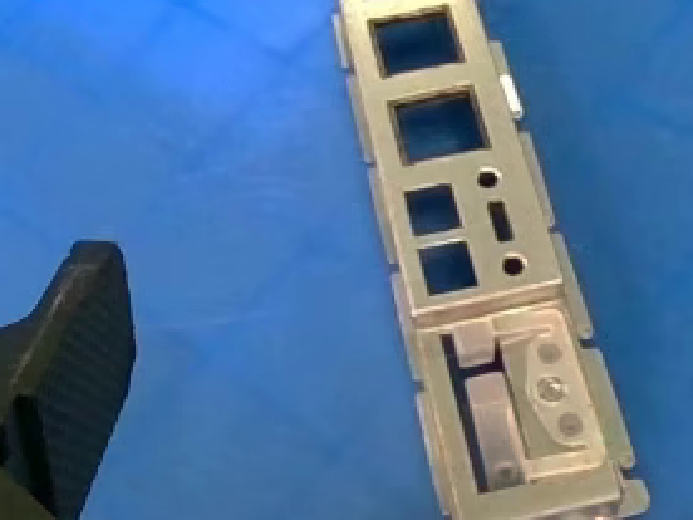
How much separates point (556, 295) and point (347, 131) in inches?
2.78

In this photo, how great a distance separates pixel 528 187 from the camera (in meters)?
0.186

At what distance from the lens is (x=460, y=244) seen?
0.186m

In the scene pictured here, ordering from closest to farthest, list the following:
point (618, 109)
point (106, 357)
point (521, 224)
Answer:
point (106, 357), point (521, 224), point (618, 109)

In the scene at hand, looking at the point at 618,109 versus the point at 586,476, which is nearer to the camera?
the point at 586,476

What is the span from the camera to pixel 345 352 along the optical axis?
207 millimetres

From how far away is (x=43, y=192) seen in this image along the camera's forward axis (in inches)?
9.09

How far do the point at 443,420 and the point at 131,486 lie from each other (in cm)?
6.1

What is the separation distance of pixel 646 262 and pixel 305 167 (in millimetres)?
72

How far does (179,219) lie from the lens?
0.224m

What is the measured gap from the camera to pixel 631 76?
228mm

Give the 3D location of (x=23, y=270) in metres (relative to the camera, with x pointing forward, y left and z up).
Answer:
(0.223, 0.064, -0.002)

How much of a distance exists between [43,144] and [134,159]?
0.81 inches

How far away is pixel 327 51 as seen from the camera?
0.789 ft

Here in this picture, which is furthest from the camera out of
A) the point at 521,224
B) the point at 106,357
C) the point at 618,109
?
the point at 618,109

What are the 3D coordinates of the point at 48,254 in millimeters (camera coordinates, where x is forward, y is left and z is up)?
(224, 59, 1)

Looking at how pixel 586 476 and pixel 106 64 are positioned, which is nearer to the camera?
pixel 586 476

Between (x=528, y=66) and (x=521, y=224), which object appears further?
(x=528, y=66)

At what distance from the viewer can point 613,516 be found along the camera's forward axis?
176 millimetres

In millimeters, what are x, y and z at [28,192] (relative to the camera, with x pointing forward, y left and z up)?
(231, 66, 14)

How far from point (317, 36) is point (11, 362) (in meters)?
0.135

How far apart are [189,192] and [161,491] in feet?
0.204

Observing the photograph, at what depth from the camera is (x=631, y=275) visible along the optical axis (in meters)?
0.207
